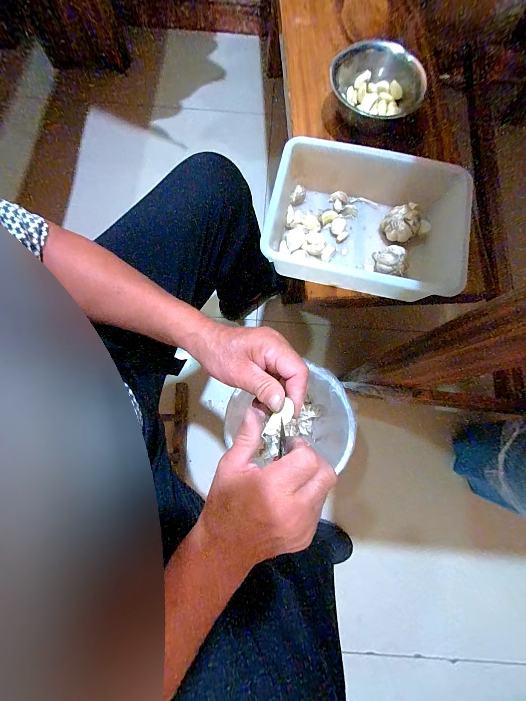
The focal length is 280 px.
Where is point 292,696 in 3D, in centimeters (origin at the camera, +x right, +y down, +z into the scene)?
(3.1, 36.3, 29.6)

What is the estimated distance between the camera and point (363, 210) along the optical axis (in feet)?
1.527

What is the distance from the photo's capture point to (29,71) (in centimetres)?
65.0

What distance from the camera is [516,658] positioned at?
65.9cm

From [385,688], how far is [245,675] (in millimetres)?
648

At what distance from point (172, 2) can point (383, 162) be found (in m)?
1.263

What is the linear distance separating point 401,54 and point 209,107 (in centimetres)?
83.9

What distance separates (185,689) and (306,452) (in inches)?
11.73

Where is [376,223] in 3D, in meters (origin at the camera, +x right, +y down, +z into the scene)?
(0.187, -0.209, 0.464)

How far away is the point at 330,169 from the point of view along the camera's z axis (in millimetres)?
441

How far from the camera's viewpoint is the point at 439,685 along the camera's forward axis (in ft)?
2.167

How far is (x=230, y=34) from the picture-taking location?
112.1 centimetres

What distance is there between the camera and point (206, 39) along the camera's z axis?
110.1cm

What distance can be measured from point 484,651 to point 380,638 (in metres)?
0.236

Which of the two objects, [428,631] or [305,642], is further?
[428,631]

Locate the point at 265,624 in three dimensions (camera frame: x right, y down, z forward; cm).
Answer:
(0.3, 34.5, 35.5)

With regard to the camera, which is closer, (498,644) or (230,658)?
(230,658)

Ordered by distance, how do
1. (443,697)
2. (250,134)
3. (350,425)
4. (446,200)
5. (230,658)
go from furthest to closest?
(250,134) > (443,697) > (350,425) > (446,200) > (230,658)

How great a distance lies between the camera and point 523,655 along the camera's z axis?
0.664m

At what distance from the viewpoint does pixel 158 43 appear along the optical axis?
109.8 cm

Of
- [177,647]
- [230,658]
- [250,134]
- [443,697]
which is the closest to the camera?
[177,647]

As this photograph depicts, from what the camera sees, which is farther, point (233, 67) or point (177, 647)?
point (233, 67)

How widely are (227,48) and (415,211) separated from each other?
4.157ft
